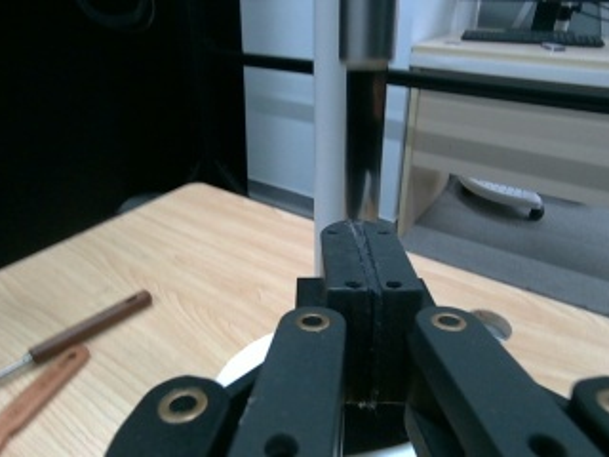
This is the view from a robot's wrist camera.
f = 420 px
I need to know which is nearer the camera, the surface at (x=569, y=294) or the surface at (x=354, y=19).
Answer:
The surface at (x=354, y=19).
Which has the lower depth value, the surface at (x=575, y=206) or the surface at (x=592, y=46)?
Answer:
The surface at (x=592, y=46).
Less than 7 feet from the camera: is that where the surface at (x=50, y=136) is?
Answer:
Yes.
